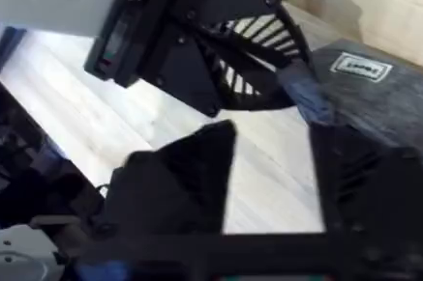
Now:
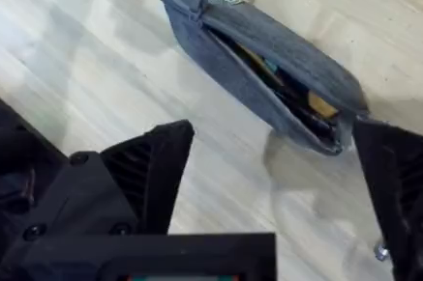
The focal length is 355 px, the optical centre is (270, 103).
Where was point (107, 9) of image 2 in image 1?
hidden
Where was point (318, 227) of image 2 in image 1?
out of view
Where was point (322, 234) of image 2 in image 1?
out of view
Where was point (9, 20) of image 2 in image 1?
[130, 98]
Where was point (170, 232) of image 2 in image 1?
out of view
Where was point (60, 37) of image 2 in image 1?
[177, 113]
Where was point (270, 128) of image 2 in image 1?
out of view
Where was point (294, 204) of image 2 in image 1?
out of view
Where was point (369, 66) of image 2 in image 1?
out of view
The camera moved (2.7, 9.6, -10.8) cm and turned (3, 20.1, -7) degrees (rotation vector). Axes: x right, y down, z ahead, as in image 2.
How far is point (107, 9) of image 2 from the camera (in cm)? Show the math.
Same point in image 1: hidden, so can't triangulate
Depth by eye ≈ 44.0 cm
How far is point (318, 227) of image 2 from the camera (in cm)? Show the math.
Same point in image 1: out of view, so can't triangulate
Depth by eye ≈ 37.8 cm
